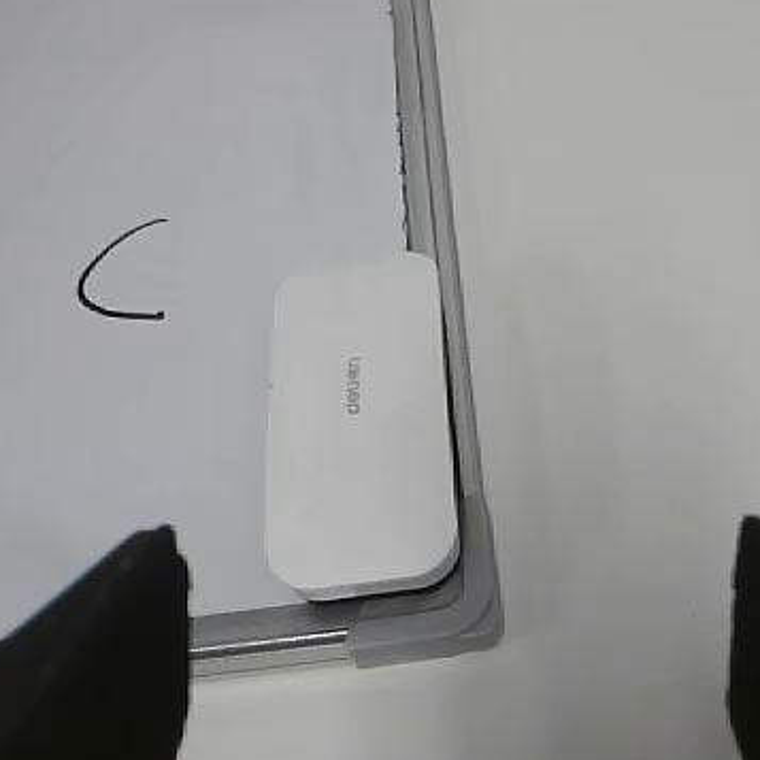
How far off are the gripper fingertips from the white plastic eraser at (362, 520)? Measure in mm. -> 206 mm.
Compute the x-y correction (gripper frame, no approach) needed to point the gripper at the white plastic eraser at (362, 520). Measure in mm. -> Left: 25 mm, down: 102 mm.
